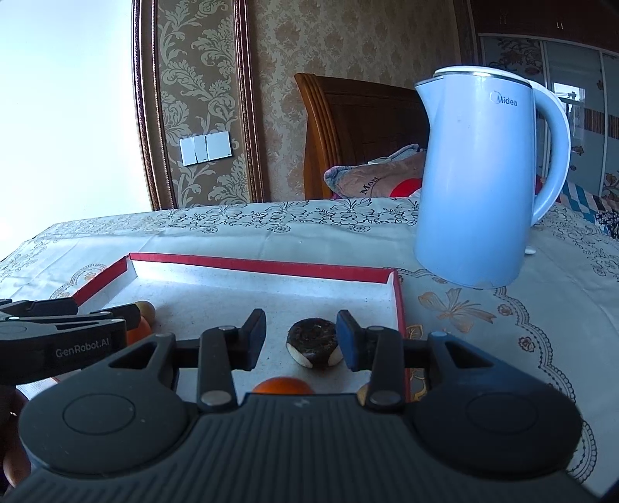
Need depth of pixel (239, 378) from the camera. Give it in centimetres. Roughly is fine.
19

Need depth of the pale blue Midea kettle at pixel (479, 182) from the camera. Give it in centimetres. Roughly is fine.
24

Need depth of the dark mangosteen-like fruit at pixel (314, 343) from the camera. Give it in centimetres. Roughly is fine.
19

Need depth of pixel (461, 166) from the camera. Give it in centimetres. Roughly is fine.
25

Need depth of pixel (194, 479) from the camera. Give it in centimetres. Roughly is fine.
3

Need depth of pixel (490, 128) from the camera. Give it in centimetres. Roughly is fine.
22

